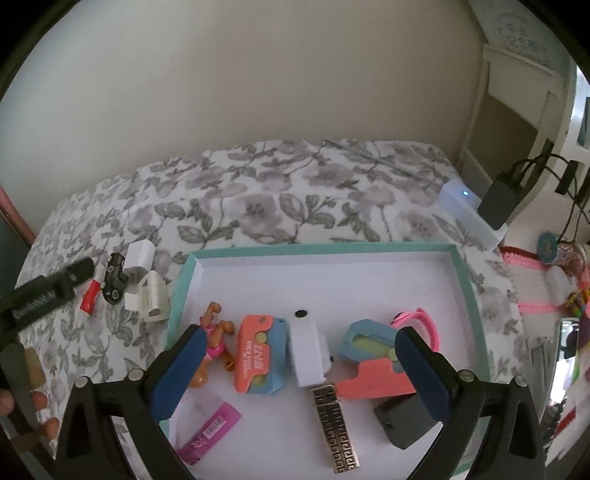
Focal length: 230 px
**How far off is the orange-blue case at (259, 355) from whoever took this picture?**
169 mm

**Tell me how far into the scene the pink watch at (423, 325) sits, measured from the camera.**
189 mm

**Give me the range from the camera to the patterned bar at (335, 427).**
138 mm

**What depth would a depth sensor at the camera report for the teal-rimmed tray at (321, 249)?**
223 mm

